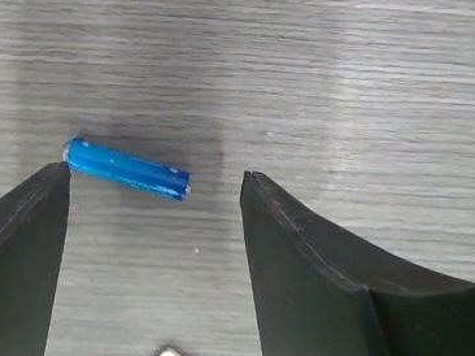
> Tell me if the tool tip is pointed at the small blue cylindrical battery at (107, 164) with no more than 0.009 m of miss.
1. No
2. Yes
1
